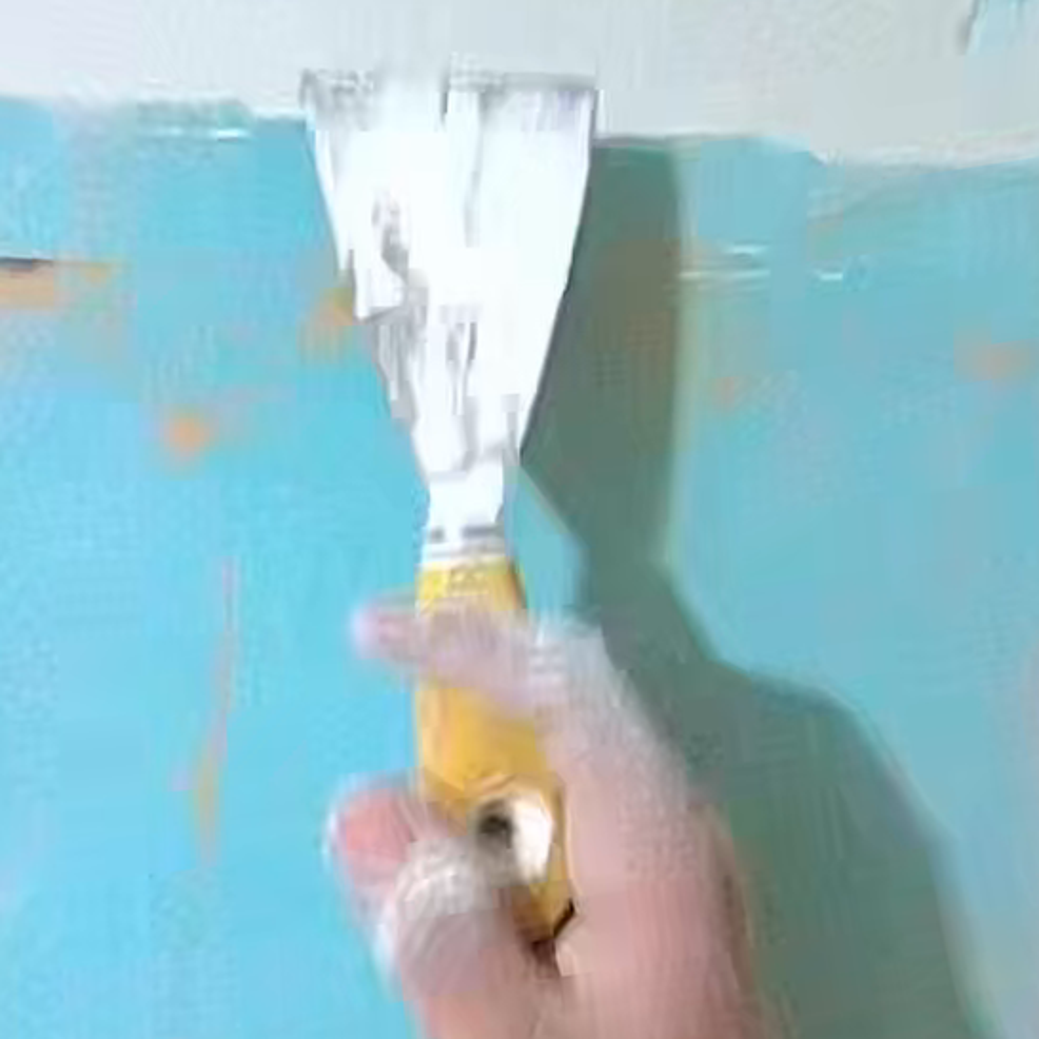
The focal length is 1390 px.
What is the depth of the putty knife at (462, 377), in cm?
27.1
